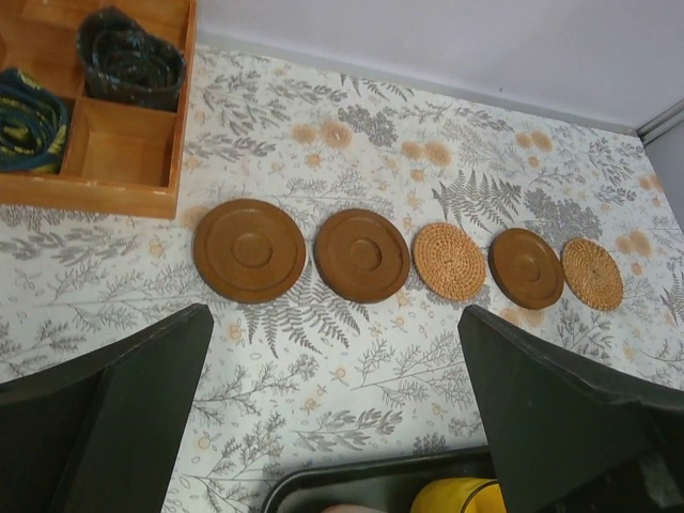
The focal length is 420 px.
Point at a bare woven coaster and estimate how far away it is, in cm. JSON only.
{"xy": [450, 261], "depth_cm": 49.2}
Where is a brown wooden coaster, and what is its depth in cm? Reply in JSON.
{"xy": [250, 248], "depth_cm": 41.3}
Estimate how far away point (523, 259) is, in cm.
53.2
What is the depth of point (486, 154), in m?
0.60
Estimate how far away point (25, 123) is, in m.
0.35
